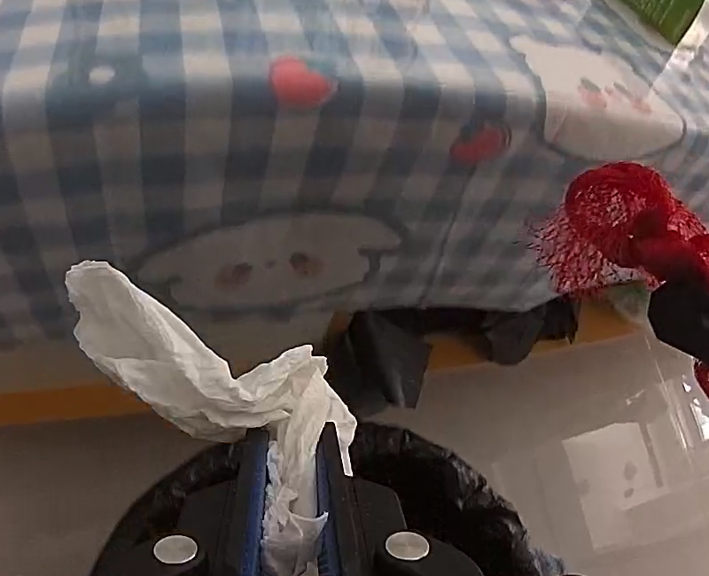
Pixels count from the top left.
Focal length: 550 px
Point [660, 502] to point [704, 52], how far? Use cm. 59.5
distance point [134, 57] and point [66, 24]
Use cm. 3.8
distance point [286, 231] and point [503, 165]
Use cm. 9.7
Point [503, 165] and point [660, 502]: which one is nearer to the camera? point [503, 165]
